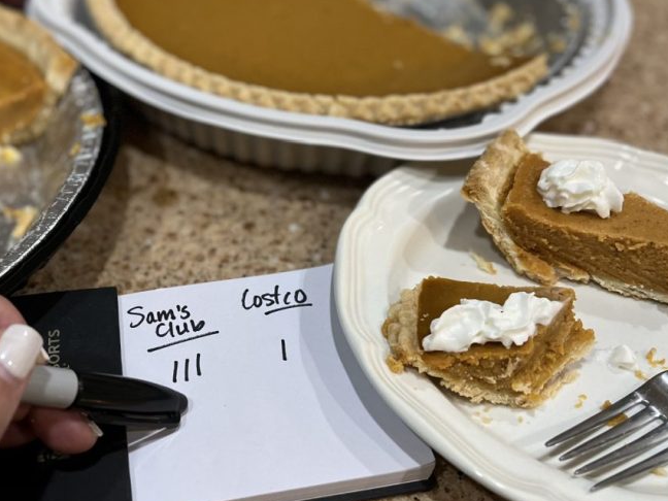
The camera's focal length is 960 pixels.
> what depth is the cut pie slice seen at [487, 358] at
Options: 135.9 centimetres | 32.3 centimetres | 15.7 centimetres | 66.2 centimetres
32.3 centimetres
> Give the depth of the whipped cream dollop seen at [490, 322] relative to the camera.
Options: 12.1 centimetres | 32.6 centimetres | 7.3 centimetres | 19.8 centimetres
32.6 centimetres
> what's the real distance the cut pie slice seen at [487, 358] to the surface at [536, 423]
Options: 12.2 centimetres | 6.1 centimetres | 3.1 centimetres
3.1 centimetres
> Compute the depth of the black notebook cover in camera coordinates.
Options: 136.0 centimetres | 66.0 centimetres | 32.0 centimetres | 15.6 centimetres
32.0 centimetres
